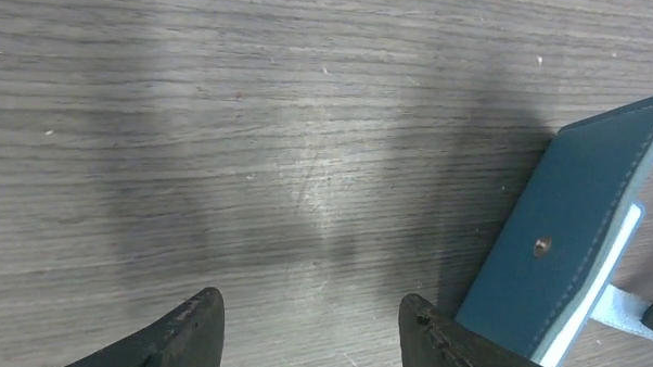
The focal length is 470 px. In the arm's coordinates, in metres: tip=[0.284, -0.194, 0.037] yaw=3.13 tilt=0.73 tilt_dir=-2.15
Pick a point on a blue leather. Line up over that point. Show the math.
Blue leather: pixel (526, 293)
Spot straight below the gripper: (282, 280)
Gap right in the image ≈ 0.082 m
Gap up in the image ≈ -0.006 m
Image right, in the arm's axes = (cos(yaw), sin(yaw)) = (cos(3.13), sin(3.13)) = (-1.000, 0.012)
Image up, in the arm's axes = (-sin(yaw), cos(yaw)) = (-0.012, -1.000)
Move = gap right × image right + gap up × image up = 0.082 × (-1.000, 0.012) + (-0.006) × (-0.012, -1.000) = (-0.082, 0.007) m
New position = tip + move = (0.284, -0.194) + (-0.082, 0.007) = (0.202, -0.187) m
Distance to move = √((-0.082)² + 0.007²) = 0.082 m
Lined up already (within 0.02 m)? 0.082 ≥ 0.02, so no
